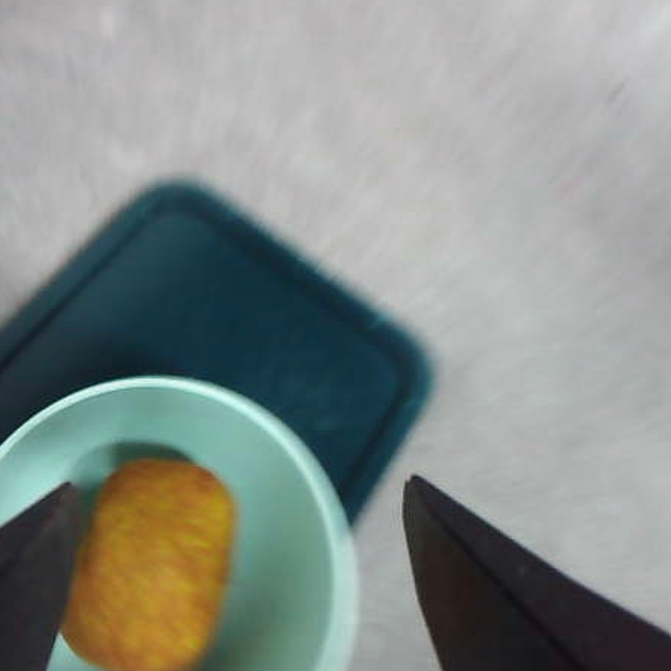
Relative to where the gripper currently aims, the teal bowl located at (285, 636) lies 1.3 cm to the right and 10.5 cm down.
The forward offset of the teal bowl from the gripper's fingertips along the tool axis is 7.6 cm.
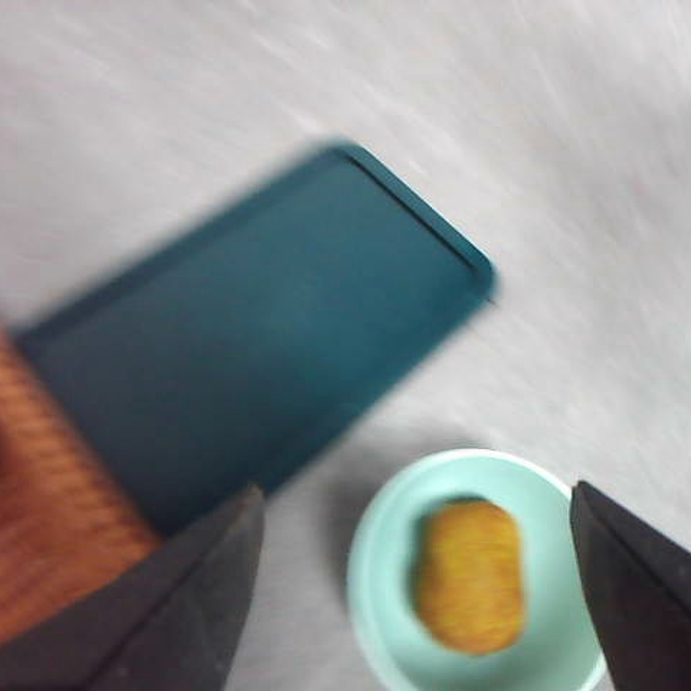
Relative to where the gripper currently aims, the teal bowl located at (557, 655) lies 6.4 cm to the right and 17.3 cm down.
The forward offset of the teal bowl from the gripper's fingertips along the tool axis is 13.3 cm.
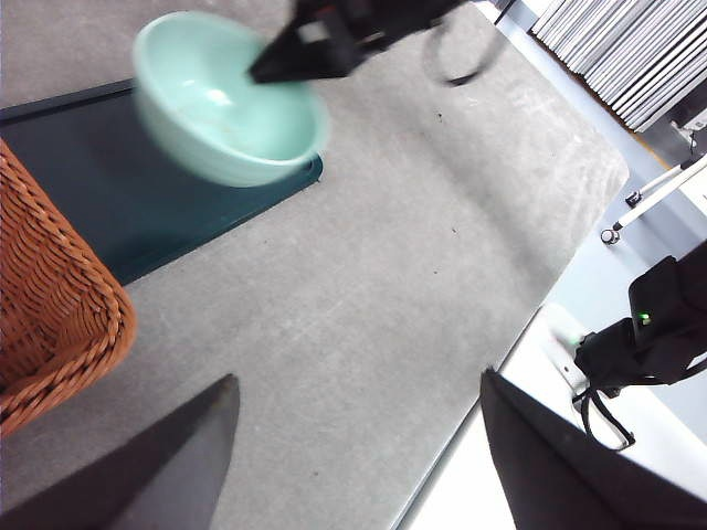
Relative to where the gripper currently aims, the teal-green bowl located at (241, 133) lies 10.1 cm to the left and 2.8 cm up.
The forward offset of the teal-green bowl from the gripper's fingertips along the tool axis is 32.5 cm.
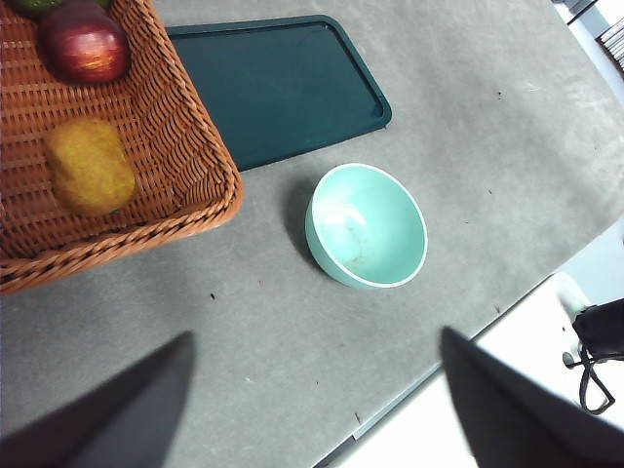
The forward offset of the brown wicker basket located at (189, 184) from the gripper's fingertips along the tool axis is 24.9 cm.
